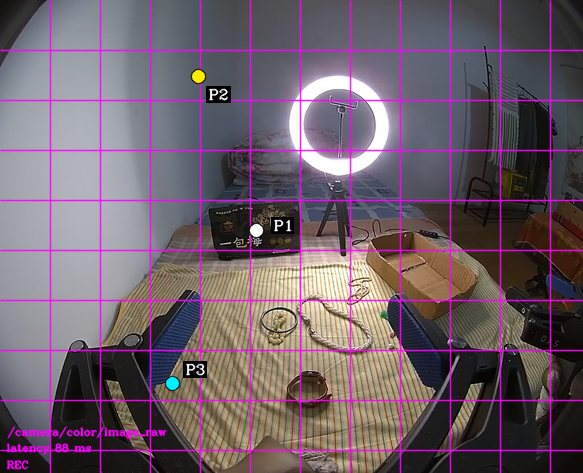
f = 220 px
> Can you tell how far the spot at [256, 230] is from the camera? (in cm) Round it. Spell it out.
fifty-nine centimetres
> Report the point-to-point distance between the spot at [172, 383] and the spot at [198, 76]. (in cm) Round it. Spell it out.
one hundred thirteen centimetres
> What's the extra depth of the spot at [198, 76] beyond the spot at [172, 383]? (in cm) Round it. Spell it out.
fifty-four centimetres
